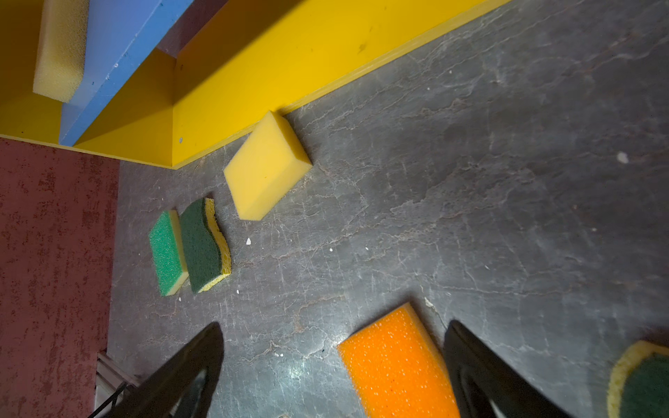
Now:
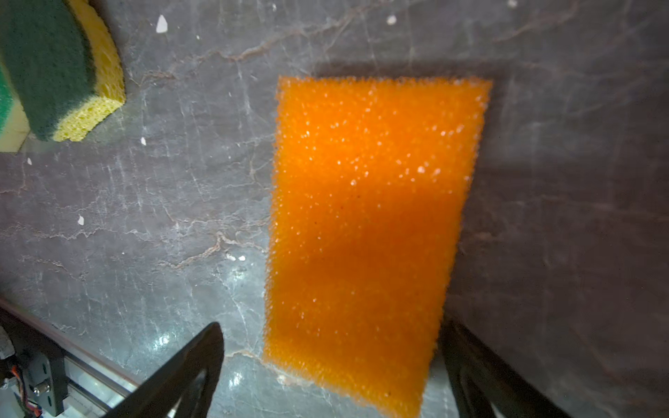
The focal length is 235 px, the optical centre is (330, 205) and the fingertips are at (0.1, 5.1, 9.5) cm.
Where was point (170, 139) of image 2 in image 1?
[250, 291]
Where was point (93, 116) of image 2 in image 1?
[217, 281]
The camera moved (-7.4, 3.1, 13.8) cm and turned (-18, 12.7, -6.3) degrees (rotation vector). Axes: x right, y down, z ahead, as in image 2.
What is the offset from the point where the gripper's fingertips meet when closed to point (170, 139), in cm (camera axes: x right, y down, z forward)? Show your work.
Match in image 1: (250, 291)
Lens distortion: small, but non-square pixels can throw off triangulation
Depth by eye ~ 13.9 cm
Right of the camera ~ -9.5 cm
Down from the camera ~ -3.6 cm
From the fingertips = (right, down, depth) - fingertips = (-9.5, -3.6, 13.9) - (0.1, 5.1, 9.5) = (-9.6, -8.7, 4.4) cm
Is that point where the fingertips would close? no
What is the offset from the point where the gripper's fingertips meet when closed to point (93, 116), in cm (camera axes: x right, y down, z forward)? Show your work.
Match in image 1: (217, 281)
Lens distortion: small, but non-square pixels can throw off triangulation
Depth by eye ~ 14.9 cm
Right of the camera ~ -15.1 cm
Down from the camera ~ -5.2 cm
From the fingertips = (right, down, depth) - fingertips = (-15.1, -5.2, 14.9) - (0.1, 5.1, 9.5) = (-15.2, -10.3, 5.4) cm
Is that point where the fingertips would close? no
